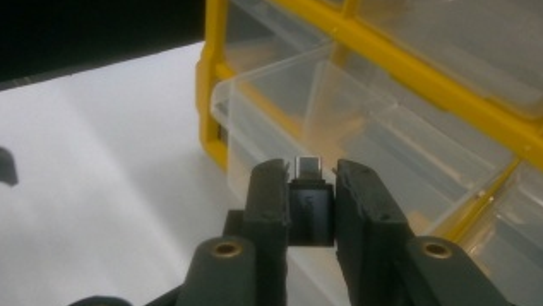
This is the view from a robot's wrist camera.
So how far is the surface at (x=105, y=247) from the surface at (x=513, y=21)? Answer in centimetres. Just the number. 33.2
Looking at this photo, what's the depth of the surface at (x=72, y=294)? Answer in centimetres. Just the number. 29.2
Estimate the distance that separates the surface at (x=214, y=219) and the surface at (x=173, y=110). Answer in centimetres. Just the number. 17.5
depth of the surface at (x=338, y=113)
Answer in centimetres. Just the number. 23.3
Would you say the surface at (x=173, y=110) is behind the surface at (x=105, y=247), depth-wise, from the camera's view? yes
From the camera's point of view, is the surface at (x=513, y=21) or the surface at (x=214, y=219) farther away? surface at (x=214, y=219)
